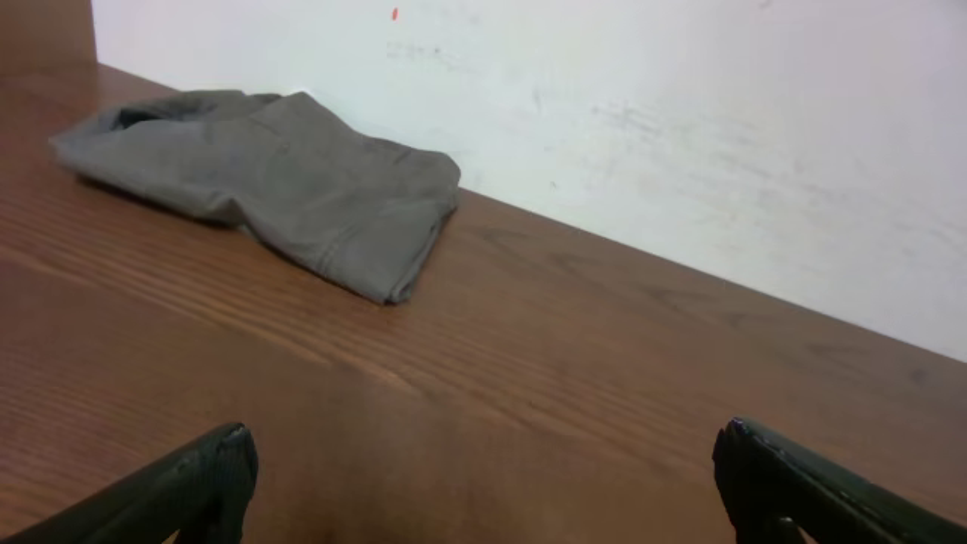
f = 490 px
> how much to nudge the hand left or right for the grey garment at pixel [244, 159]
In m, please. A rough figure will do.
left 0.21 m
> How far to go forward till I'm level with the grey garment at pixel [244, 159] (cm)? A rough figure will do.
about 35 cm
